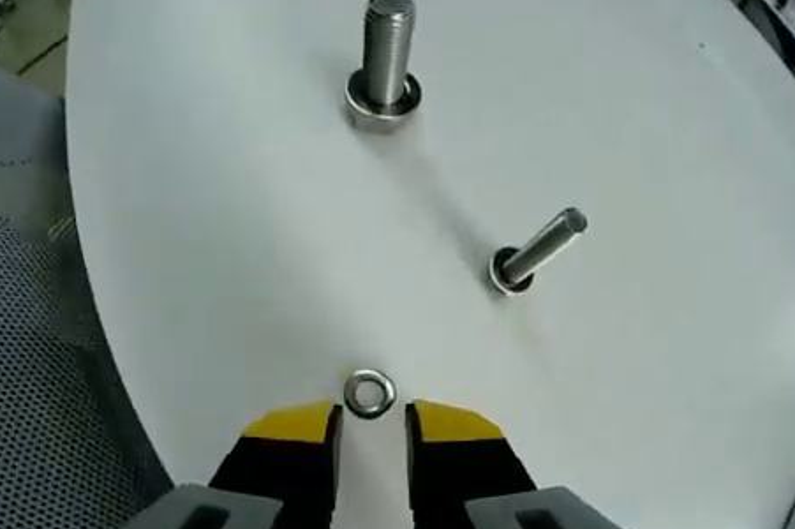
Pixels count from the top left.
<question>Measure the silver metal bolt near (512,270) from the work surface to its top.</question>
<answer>6.1 centimetres.</answer>
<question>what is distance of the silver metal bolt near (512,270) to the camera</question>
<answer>13.5 centimetres.</answer>
